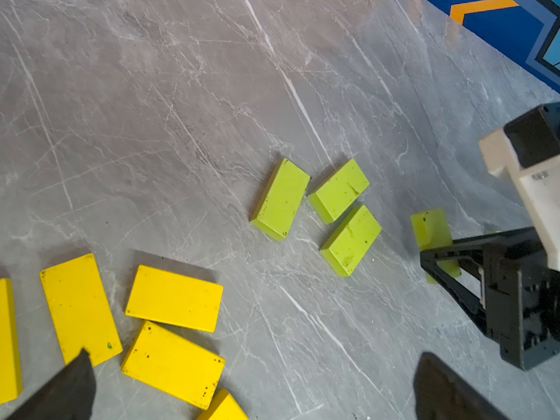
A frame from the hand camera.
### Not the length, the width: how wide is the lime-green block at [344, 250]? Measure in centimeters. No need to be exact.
3

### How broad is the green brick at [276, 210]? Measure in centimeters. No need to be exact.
3

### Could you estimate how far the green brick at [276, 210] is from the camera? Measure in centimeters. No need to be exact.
27

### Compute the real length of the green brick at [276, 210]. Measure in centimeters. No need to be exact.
6

